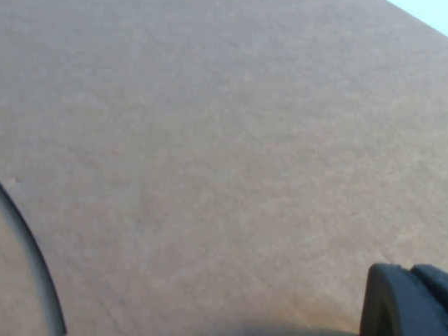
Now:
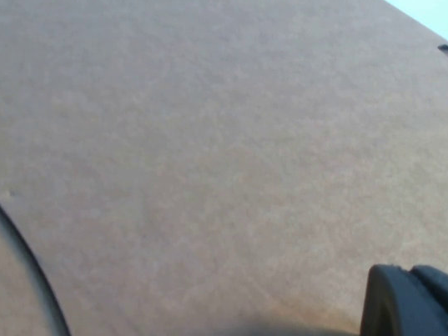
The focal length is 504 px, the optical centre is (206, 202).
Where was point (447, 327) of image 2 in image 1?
on the gripper
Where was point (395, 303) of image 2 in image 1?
on the gripper
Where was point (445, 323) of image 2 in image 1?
on the gripper
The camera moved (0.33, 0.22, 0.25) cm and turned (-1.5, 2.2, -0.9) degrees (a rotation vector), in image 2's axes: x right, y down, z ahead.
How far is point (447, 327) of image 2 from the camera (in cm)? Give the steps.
In image 1: it moves with the camera, so can't triangulate
Depth by eye ≈ 8.6 cm
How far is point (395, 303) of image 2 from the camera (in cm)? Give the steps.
In image 1: it moves with the camera, so can't triangulate
Depth by eye ≈ 9.6 cm
